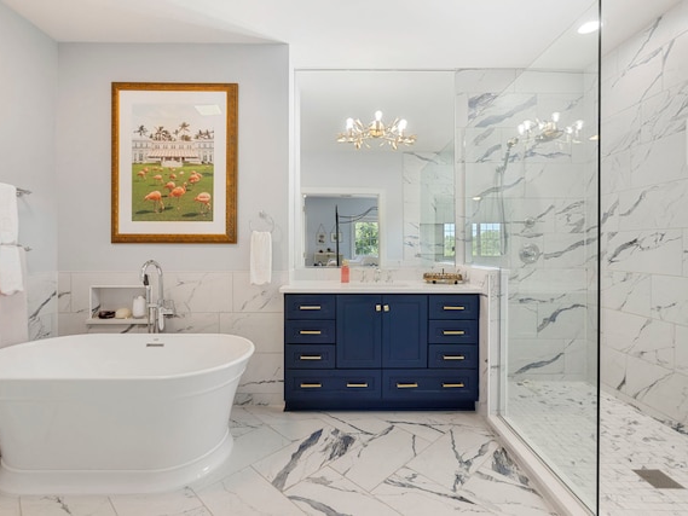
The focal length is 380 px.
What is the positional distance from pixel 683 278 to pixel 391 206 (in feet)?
6.35

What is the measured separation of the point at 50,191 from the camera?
2672mm

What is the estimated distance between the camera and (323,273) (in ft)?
10.4

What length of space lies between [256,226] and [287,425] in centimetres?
140

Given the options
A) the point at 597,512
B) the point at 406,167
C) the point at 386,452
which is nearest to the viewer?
the point at 597,512

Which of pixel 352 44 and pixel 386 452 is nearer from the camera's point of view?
pixel 386 452

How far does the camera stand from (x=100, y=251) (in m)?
2.77

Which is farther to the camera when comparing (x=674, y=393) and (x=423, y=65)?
(x=423, y=65)

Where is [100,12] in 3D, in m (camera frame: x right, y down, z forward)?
(-1.54, -1.56, 2.40)

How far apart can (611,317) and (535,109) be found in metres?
1.71

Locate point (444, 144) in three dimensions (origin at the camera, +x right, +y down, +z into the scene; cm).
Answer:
(83, -94, 314)

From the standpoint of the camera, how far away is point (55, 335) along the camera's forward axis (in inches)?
109

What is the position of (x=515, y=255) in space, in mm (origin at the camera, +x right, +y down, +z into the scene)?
(1034, -15, 2305)

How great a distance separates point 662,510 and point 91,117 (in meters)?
3.98

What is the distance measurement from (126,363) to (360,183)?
217cm

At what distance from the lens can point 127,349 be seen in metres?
2.49

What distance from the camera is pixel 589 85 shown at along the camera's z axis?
65.9 inches

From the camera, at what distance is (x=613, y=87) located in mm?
2835

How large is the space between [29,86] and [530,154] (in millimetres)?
3177

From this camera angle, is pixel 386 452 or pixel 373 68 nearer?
pixel 386 452

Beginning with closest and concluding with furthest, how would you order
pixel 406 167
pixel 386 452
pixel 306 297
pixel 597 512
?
1. pixel 597 512
2. pixel 386 452
3. pixel 306 297
4. pixel 406 167

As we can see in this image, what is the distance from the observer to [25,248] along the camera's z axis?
92.0 inches

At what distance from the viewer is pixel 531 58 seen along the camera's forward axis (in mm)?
2905
